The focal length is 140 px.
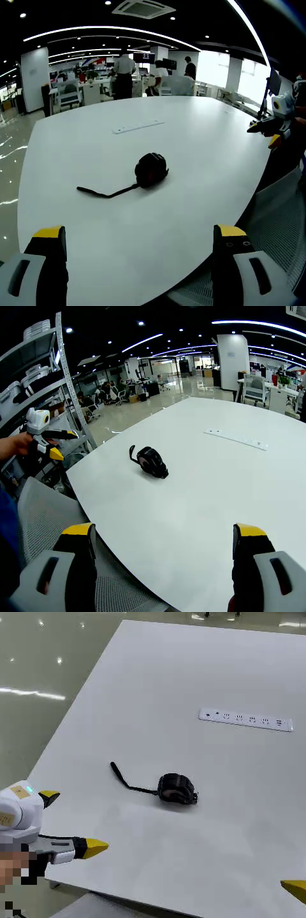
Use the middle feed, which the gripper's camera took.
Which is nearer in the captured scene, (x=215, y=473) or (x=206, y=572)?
(x=206, y=572)

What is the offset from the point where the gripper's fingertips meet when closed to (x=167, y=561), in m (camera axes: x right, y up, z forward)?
(0.016, -0.146, 0.097)

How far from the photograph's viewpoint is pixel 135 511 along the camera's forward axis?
34.3cm

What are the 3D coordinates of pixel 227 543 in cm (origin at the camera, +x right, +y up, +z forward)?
(15.5, -18.1, 21.3)

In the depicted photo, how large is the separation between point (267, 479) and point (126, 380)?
653.9 centimetres

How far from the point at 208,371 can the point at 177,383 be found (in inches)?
64.67

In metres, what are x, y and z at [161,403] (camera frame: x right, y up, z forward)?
(0.258, 1.760, 4.068)

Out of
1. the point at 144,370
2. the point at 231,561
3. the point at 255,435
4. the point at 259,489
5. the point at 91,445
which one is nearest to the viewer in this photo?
the point at 231,561

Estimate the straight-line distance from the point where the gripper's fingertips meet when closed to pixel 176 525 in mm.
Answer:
189

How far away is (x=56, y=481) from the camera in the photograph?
1212 millimetres

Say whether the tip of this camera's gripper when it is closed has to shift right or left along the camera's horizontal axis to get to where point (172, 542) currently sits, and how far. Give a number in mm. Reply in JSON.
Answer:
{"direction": "right", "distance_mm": 29}

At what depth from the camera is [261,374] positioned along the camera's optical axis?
2.700 m

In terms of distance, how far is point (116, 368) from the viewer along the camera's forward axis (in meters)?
5.777

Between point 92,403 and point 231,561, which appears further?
point 92,403

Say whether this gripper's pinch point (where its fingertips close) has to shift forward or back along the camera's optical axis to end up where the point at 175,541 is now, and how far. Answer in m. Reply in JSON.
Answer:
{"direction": "forward", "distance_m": 0.130}

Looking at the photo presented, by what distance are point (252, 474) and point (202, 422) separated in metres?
0.411

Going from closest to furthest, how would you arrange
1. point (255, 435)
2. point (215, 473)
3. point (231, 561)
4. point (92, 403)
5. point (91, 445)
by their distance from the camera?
point (231, 561) → point (215, 473) → point (255, 435) → point (91, 445) → point (92, 403)

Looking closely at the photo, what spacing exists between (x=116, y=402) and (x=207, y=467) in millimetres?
6173

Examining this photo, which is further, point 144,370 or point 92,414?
point 144,370

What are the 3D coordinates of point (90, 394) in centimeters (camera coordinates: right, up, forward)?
(-317.3, 326.6, 577.9)

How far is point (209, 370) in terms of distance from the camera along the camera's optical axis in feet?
16.405

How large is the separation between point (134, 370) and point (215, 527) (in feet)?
23.964

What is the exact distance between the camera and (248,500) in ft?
0.903

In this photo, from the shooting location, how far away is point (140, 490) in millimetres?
398

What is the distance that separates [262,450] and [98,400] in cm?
673.4

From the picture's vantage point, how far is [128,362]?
5.456m

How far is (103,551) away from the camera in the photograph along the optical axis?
27.0 cm
